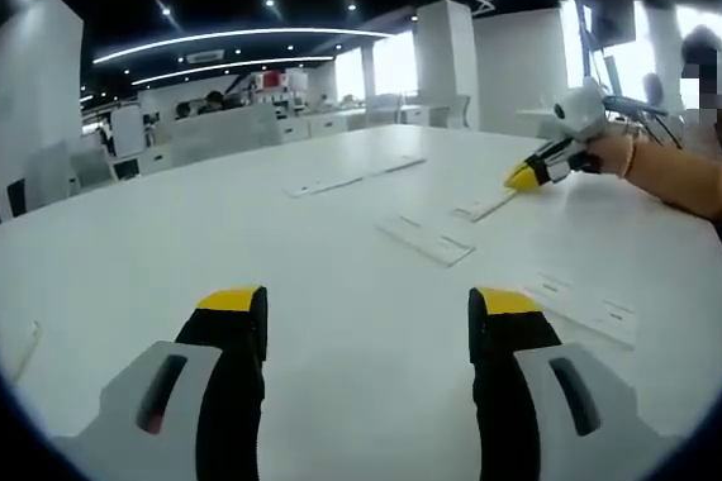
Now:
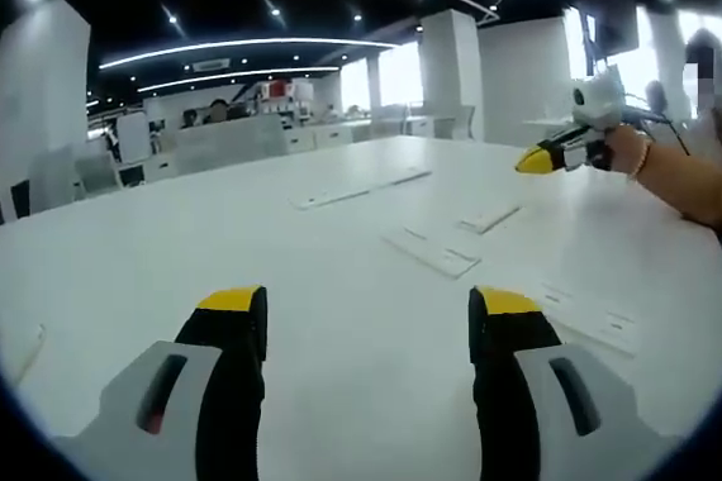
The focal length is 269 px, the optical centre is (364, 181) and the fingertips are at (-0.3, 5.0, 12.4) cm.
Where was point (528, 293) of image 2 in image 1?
[526, 289]
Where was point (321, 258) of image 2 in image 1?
[315, 248]
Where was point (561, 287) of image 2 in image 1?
[559, 277]
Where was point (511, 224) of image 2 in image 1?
[505, 212]
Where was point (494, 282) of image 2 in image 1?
[493, 280]
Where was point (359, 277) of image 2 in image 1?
[353, 267]
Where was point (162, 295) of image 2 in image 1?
[158, 290]
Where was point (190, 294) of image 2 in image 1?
[186, 289]
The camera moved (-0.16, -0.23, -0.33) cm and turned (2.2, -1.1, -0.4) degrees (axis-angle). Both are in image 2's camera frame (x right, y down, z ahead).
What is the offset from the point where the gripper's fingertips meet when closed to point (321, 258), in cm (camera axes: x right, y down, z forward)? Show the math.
In image 1: (315, 248)
Lens distortion: small
With the camera's turn undone = (315, 248) rotated by (-2.2, 1.1, 0.4) degrees = (319, 259)
Disparity in x = 319 - 321 = -2 px, too small to triangulate
Estimated depth ≈ 28.2 cm
Right of the camera ≈ -4.7 cm
Down from the camera ≈ 8.4 cm
From the fingertips = (right, down, depth) - fingertips = (-4.7, 8.4, 28.2) - (-0.3, 5.0, 12.4) = (-4.4, 3.4, 15.8) cm
Between the fingers? no
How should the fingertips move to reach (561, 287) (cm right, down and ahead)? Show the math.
In image 1: (559, 277)
Lens distortion: too large to triangulate
Estimated depth ≈ 17.1 cm
Right of the camera ≈ 17.1 cm
Down from the camera ≈ 9.2 cm
From the fingertips = (right, down, depth) - fingertips = (17.1, 9.2, 17.1) - (-0.3, 5.0, 12.4) = (17.4, 4.2, 4.7) cm
Between the fingers? no
